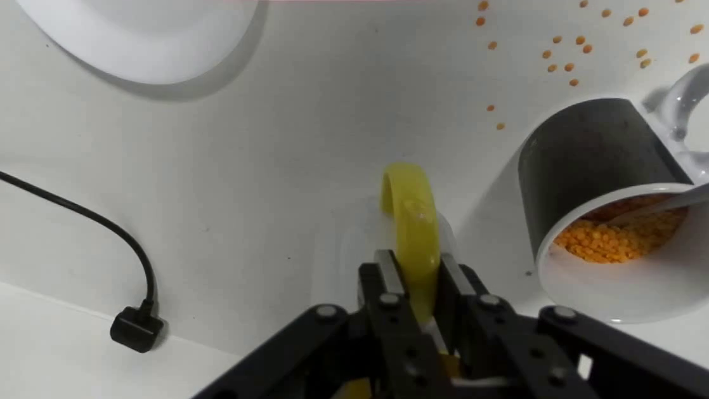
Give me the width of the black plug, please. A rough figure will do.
5 centimetres.
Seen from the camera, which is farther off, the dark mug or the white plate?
The white plate.
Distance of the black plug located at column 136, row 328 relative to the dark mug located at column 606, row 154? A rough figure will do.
46 centimetres.
